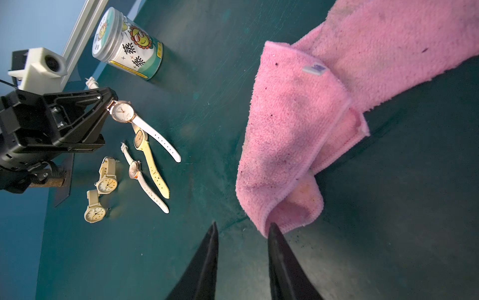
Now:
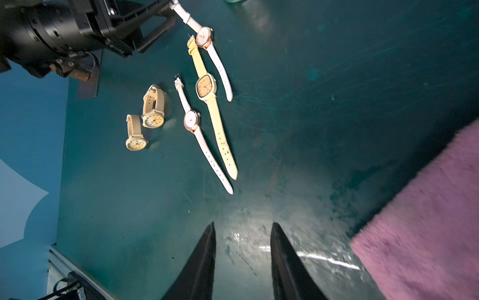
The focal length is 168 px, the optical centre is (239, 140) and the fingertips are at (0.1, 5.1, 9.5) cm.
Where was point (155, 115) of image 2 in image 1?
[107, 179]
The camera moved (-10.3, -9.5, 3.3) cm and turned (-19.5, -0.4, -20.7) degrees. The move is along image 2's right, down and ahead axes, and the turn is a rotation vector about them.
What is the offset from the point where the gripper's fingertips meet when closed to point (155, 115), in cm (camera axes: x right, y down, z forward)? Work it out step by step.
In image 1: (107, 179)
Lens distortion: small
Without the rotation = (107, 179) rotated by (19.5, 0.4, 20.7) degrees = (110, 72)
Parallax in x = 110 − 155 = -45 px
Pixels from centre = 110 − 239 = -129 px
Depth = (focal length × move right − pixels from centre × move ahead) ÷ parallax = (168 × (-10.3) − (-129) × 3.3) ÷ (-45) = (-1730.4 − (-425.7)) ÷ (-45) = -1304.7 ÷ (-45) = 29.0 cm
Right of the camera ≈ -14.6 cm
Down from the camera ≈ -4.1 cm
From the fingertips = (right, down, depth) − fingertips = (-14.6, -4.1, 29.0) − (0.1, 5.1, 9.5) = (-14.7, -9.2, 19.5) cm
Between the fingers? no
